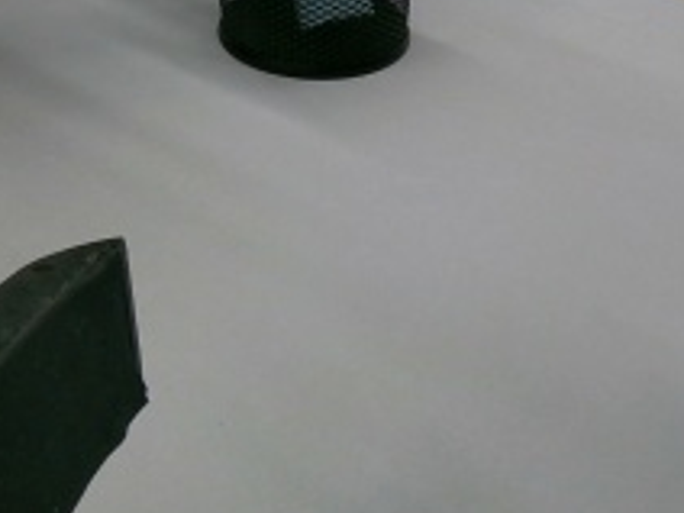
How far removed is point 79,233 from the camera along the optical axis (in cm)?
21.0

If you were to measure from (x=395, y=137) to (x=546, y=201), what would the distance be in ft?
0.199

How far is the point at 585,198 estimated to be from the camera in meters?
0.231

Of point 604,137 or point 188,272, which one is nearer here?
point 188,272

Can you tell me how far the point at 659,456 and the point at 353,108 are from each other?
16.4cm

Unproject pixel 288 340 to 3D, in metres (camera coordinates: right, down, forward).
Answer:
(-0.013, 0.021, 0.183)

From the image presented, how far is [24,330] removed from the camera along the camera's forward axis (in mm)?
70

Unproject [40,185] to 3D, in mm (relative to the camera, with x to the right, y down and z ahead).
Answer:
(-93, -22, 225)

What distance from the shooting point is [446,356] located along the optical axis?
180 mm

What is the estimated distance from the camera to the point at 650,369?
0.178 m

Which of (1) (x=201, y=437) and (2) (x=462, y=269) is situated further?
(2) (x=462, y=269)

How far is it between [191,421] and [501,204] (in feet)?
0.391

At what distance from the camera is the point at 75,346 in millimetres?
79

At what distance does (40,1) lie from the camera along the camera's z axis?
12.69 inches

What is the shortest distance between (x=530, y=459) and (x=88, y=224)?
0.462 feet

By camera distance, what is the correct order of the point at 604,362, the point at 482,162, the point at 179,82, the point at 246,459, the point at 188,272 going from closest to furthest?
the point at 246,459 < the point at 604,362 < the point at 188,272 < the point at 482,162 < the point at 179,82

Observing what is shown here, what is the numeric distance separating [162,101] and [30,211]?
0.071m

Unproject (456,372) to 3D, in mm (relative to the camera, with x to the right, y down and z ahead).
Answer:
(29, 29, 176)

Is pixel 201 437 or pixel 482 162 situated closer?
pixel 201 437

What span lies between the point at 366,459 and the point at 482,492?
26 millimetres

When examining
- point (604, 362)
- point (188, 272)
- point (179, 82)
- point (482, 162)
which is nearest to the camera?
point (604, 362)

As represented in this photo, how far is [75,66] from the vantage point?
11.08 inches

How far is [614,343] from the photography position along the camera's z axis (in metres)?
0.185
